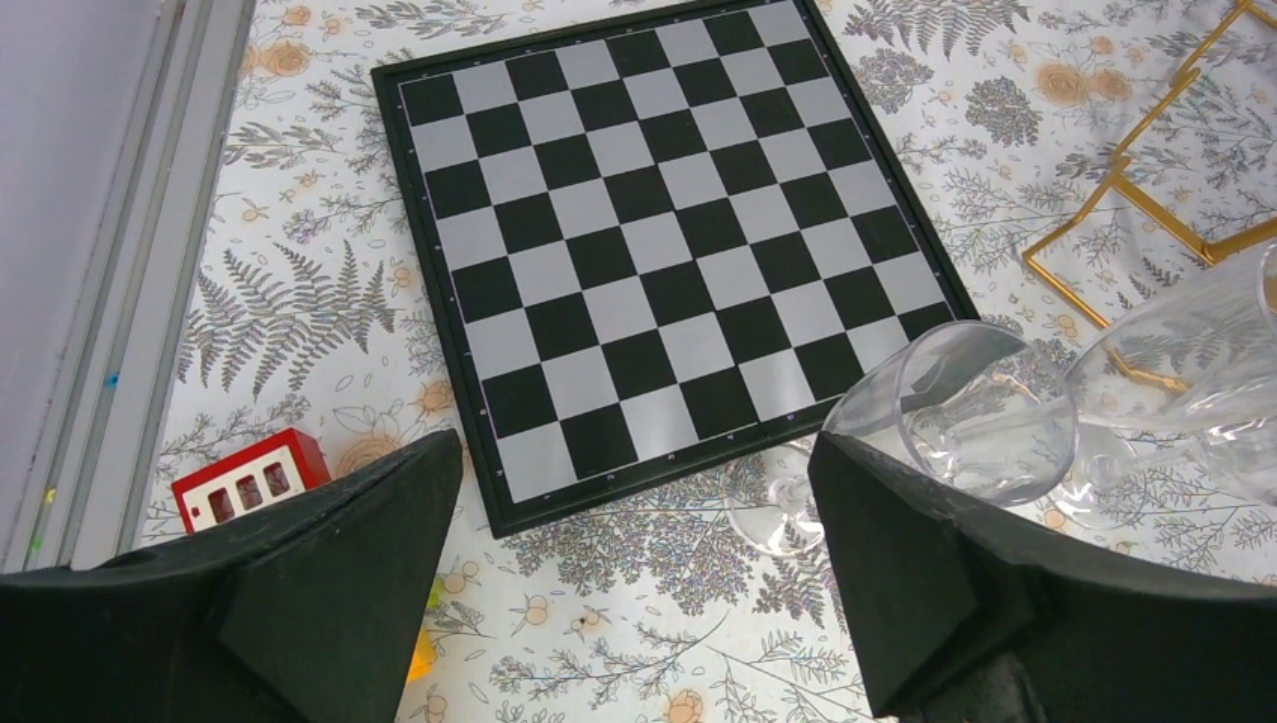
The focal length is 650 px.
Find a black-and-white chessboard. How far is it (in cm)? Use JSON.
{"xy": [684, 264], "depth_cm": 39.6}
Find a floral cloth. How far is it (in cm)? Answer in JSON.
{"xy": [618, 613], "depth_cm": 35.2}
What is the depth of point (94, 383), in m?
0.39
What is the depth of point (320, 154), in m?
0.43
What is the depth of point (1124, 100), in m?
0.49
